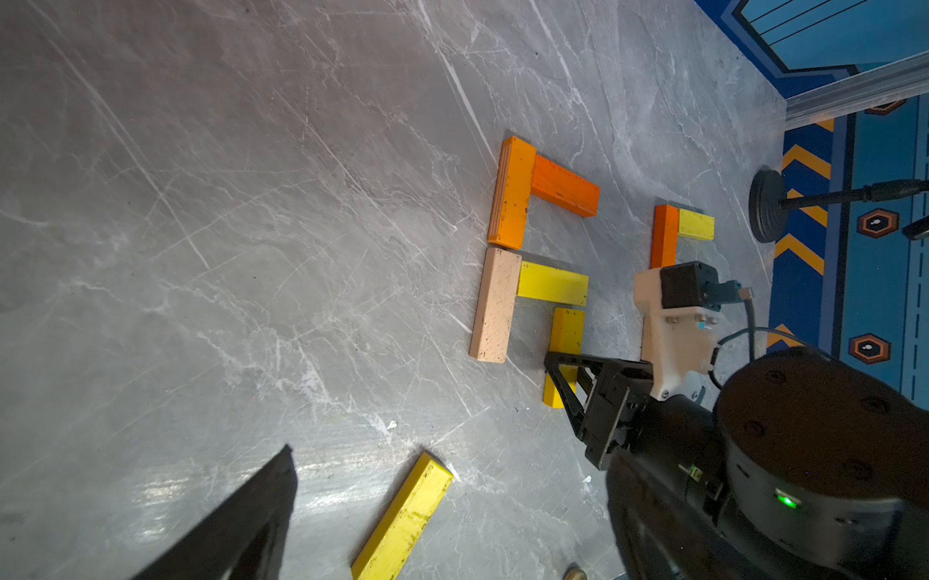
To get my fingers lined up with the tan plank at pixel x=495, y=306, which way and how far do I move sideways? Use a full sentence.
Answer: The lateral move that lines the hand up with the tan plank at pixel x=495, y=306 is 3.4 centimetres to the right.
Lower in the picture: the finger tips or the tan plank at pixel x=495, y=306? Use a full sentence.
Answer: The finger tips are lower in the picture.
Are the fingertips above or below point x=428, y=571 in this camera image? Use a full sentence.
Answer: In the camera image, the fingertips are above point x=428, y=571.
